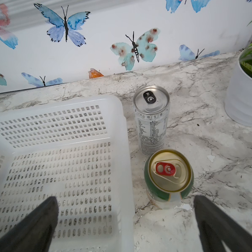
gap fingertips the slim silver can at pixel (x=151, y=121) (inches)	5.2
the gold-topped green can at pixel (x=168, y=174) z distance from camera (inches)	7.0
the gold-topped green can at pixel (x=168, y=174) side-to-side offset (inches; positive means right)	2.2
